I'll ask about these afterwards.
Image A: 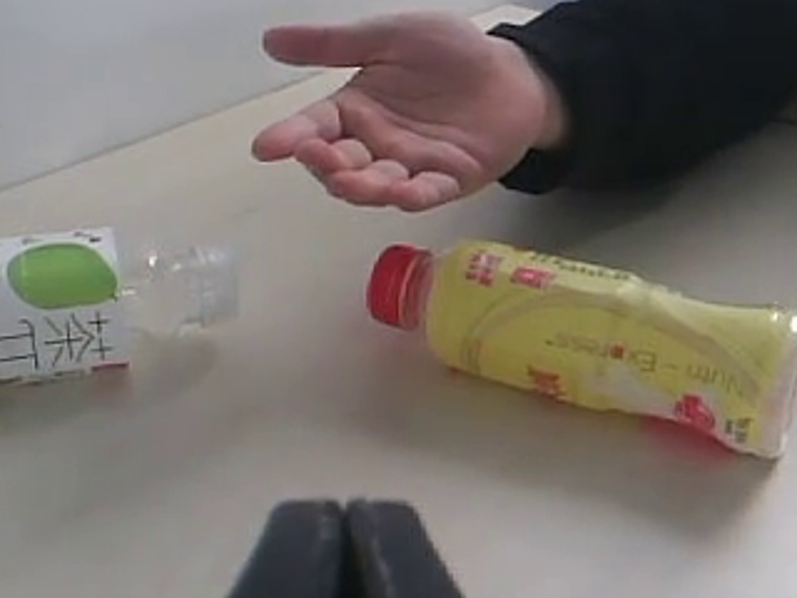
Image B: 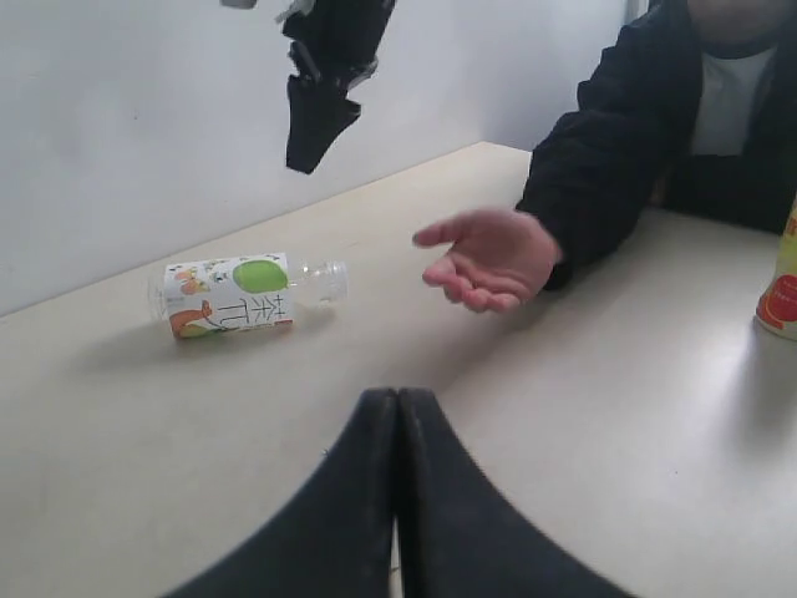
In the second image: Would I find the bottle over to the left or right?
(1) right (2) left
(2)
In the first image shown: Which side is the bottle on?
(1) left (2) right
(2)
